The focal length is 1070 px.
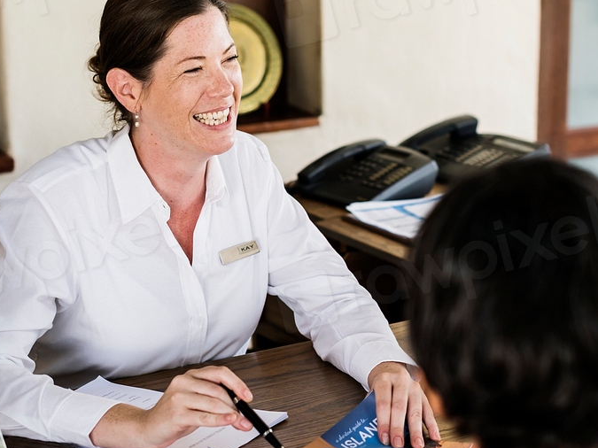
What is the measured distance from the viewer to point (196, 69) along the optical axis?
191 centimetres

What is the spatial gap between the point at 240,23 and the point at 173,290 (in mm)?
1649

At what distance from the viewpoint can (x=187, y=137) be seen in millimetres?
1908

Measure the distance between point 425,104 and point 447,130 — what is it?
2.02 feet

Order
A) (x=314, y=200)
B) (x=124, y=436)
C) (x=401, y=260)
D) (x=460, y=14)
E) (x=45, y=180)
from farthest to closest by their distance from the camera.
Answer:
(x=460, y=14)
(x=314, y=200)
(x=401, y=260)
(x=45, y=180)
(x=124, y=436)

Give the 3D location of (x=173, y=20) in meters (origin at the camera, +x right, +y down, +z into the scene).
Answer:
(-0.22, -0.35, 1.88)

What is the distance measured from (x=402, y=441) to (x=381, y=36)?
7.41 feet

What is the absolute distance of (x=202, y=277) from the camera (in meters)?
1.93

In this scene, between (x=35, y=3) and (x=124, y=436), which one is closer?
(x=124, y=436)

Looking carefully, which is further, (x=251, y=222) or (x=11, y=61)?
(x=11, y=61)

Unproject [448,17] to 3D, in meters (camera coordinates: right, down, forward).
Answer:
(0.51, -0.70, 3.60)

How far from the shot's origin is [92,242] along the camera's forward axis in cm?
183

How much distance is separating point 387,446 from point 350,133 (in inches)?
85.9

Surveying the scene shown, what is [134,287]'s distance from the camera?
1.88m

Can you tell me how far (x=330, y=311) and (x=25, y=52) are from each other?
153 cm

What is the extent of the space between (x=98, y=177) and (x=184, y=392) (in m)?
0.60

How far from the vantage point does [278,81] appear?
351 cm

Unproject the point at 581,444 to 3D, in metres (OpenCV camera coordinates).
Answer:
(0.21, 0.17, 0.79)

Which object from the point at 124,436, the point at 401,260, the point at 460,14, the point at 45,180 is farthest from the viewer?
the point at 460,14

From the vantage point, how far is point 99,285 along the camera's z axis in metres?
1.84

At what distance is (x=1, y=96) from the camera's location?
3067 mm

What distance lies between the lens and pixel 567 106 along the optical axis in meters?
3.98
